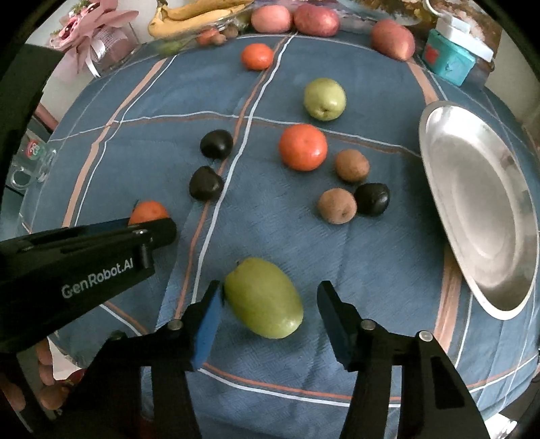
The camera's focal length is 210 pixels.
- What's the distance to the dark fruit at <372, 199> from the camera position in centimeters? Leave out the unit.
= 12.4
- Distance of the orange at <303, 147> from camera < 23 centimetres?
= Yep
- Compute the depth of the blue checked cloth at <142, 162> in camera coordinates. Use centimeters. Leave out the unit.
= 17.3
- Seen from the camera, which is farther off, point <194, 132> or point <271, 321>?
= point <194, 132>
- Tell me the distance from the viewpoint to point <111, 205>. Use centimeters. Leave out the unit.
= 16.6
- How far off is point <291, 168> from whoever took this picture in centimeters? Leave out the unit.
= 15.3
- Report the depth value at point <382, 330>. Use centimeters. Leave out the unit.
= 6.9
